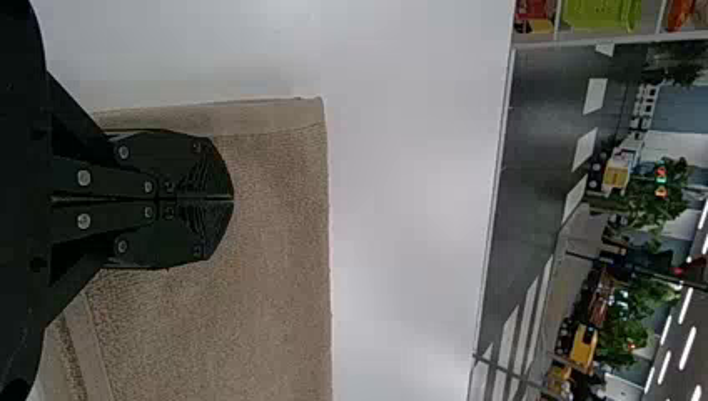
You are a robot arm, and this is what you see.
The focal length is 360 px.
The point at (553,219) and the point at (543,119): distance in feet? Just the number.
7.2
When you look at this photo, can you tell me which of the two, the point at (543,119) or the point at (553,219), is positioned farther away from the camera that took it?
point at (553,219)
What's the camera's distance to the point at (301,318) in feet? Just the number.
0.9
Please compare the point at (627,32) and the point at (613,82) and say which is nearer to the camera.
point at (627,32)
